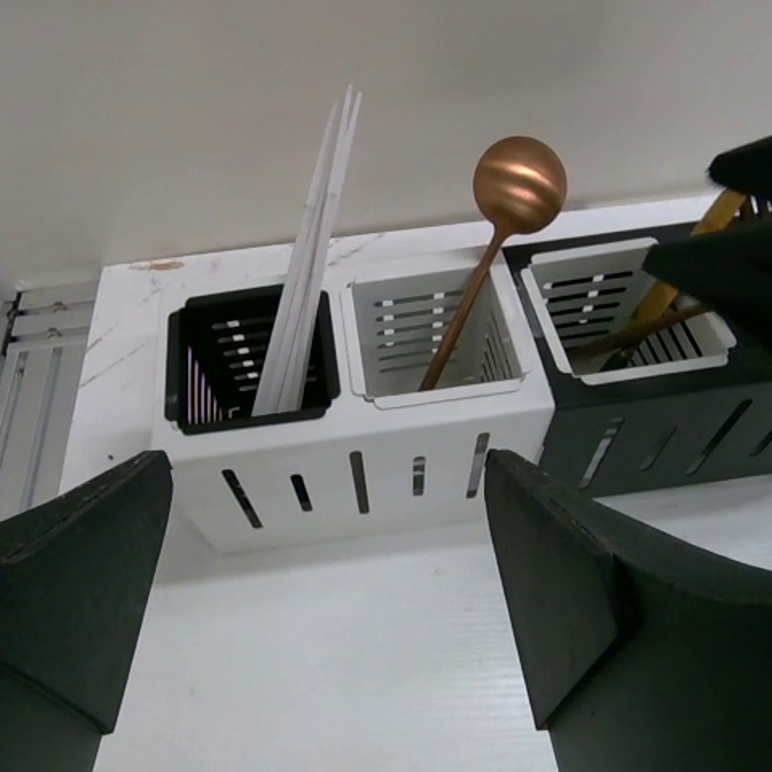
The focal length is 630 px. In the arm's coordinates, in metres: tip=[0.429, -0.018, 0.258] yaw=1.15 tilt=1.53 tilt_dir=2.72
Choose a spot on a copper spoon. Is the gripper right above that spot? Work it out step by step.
Copper spoon: at (520, 174)
Going straight down, the gripper lands at: (375, 689)
Gap right in the image ~ 0.089 m
Gap up in the image ~ 0.199 m
Image right, in the arm's axes = (cos(yaw), sin(yaw)) = (cos(1.15), sin(1.15)) = (0.408, 0.913)
Image up, in the arm's axes = (-sin(yaw), cos(yaw)) = (-0.913, 0.408)
Move = gap right * image right + gap up * image up = 0.089 * (0.408, 0.913) + 0.199 * (-0.913, 0.408) = (-0.145, 0.162) m
Goal = tip + move = (0.429, -0.018) + (-0.145, 0.162) = (0.284, 0.144) m
Distance to move = sqrt((-0.145)**2 + 0.162**2) = 0.217 m
Lined up (within 0.02 m)? 0.217 >= 0.02, so no
